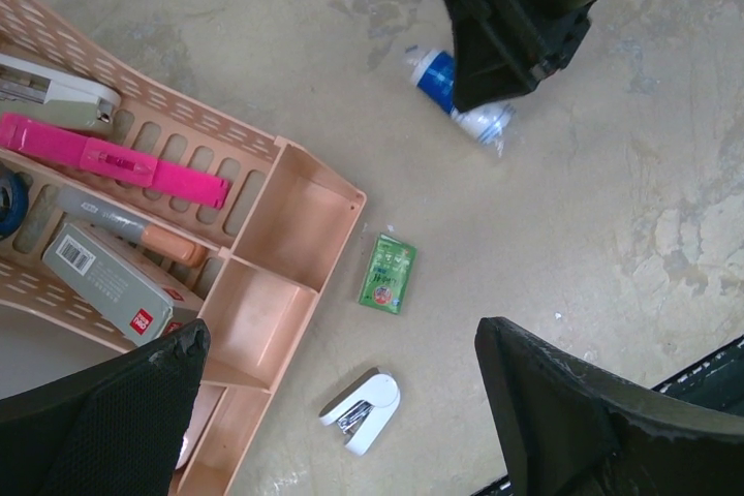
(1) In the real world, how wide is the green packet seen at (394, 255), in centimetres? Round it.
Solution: 3
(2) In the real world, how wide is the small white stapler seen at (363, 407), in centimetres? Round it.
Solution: 6
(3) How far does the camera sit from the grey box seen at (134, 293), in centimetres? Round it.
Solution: 28
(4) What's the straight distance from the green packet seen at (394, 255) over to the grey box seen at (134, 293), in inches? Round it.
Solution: 7
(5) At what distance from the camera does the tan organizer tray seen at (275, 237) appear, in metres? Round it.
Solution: 0.37
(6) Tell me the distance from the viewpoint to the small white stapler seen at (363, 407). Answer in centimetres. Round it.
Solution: 34
